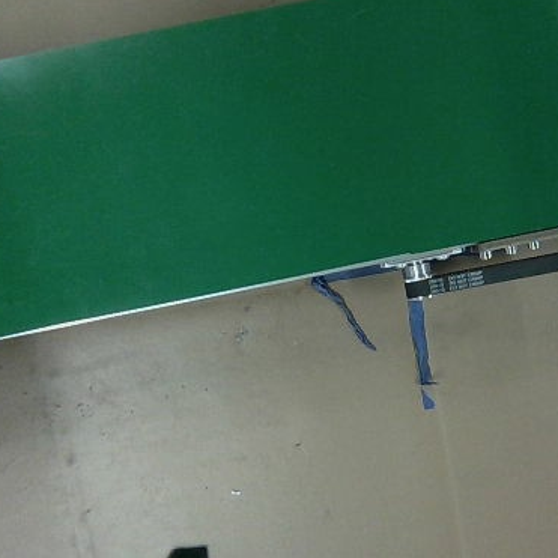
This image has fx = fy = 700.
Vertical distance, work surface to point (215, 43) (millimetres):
71
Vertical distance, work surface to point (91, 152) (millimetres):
71
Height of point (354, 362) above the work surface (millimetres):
0
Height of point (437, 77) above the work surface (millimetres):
70
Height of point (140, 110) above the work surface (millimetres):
70
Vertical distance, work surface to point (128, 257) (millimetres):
72
